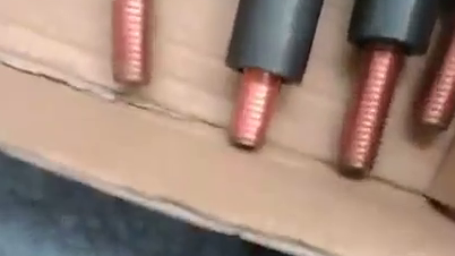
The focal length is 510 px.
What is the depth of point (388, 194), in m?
0.12
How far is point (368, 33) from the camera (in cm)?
10.3
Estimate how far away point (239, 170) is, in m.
0.10
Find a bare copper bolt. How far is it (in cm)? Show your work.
Pixel: (259, 92)
Edge pixels: (243, 147), (264, 70)
Apparent size = √((264 - 243)² + (147 - 70)²) = 80 px
Real size ≈ 1.8 cm
Distance from the camera = focal length × real size / apparent size = 510 × 1.8 / 80 = 11.5 cm
